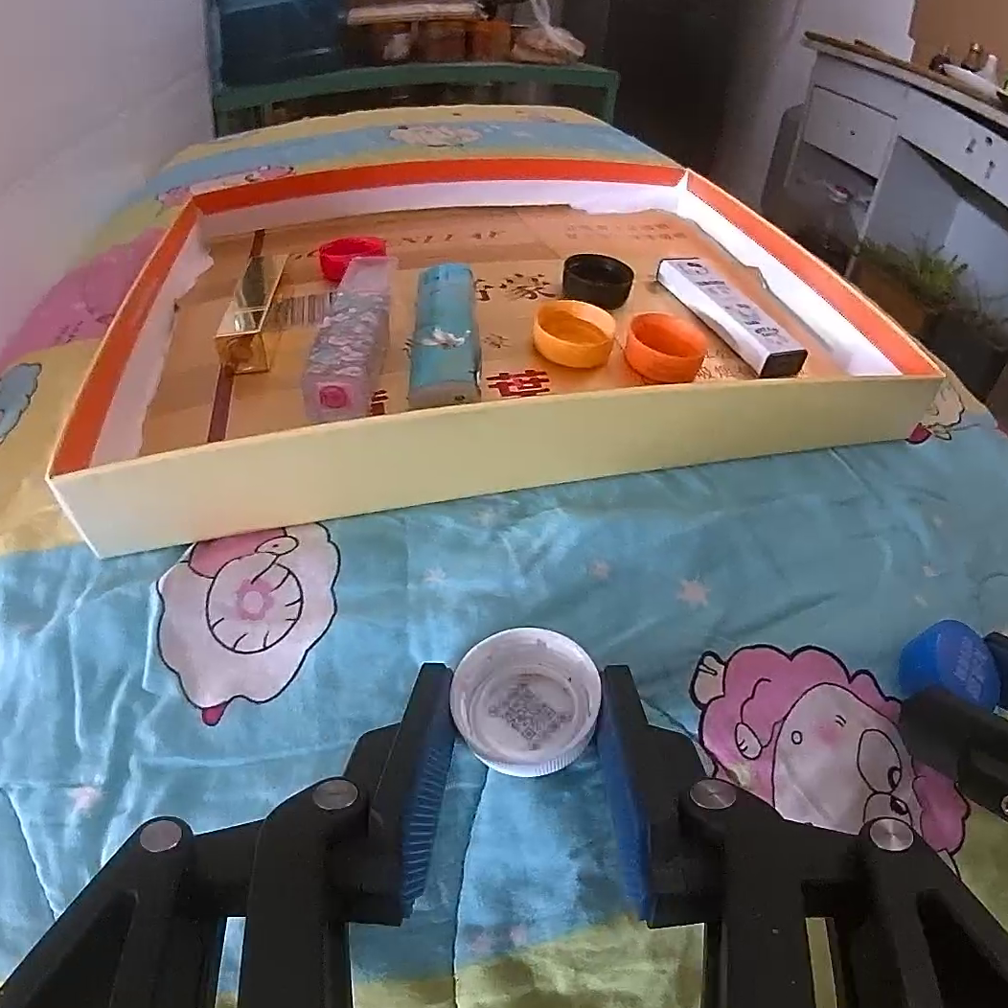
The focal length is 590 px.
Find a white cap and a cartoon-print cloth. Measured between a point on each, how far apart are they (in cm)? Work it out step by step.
White cap: pixel (527, 686), depth ≈ 12.1 cm
Cartoon-print cloth: pixel (48, 699), depth ≈ 10.9 cm
Offset in the image plane ≈ 12.3 cm
Depth offset = 12.1 − 10.9 = 1.2 cm
Straight-line distance = √(offset in the image plane² + depth offset²) = √(12.3² + 1.2²) = 12.4 cm
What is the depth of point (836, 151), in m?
1.15
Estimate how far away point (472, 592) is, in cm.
14.5
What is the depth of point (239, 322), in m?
0.18
